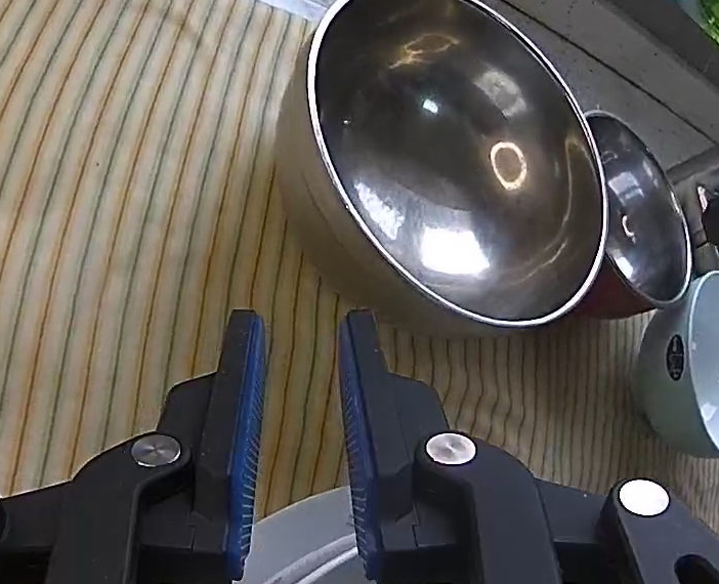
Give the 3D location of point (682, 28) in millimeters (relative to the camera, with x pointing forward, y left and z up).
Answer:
(457, -285, 210)

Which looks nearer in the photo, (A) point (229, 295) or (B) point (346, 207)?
(B) point (346, 207)

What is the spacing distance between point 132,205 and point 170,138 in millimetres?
33

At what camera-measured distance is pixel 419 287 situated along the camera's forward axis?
0.187m

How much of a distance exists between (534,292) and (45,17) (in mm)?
224

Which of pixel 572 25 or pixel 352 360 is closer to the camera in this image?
pixel 352 360

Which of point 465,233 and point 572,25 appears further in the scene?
point 572,25

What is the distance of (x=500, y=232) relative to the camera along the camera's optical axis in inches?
10.33

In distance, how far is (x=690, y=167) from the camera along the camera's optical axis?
1.352ft

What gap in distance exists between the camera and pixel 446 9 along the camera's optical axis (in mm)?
245

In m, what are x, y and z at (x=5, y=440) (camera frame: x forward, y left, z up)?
(0.180, 0.113, -0.054)

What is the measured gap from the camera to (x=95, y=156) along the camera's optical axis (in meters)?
0.215

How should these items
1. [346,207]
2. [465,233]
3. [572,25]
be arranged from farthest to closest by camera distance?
[572,25]
[465,233]
[346,207]

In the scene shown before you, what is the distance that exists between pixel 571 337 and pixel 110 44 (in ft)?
0.882

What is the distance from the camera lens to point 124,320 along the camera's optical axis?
0.208 metres

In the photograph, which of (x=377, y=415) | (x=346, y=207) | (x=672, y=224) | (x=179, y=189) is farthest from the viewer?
(x=672, y=224)

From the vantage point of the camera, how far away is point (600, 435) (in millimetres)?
326

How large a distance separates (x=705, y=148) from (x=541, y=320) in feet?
1.596

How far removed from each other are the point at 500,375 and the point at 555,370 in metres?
0.042

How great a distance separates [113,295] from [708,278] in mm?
303

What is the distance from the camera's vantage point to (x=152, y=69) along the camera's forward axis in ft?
0.773

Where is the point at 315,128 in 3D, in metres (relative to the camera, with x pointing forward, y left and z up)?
(0.184, 0.013, 0.049)

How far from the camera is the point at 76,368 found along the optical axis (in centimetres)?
19.6
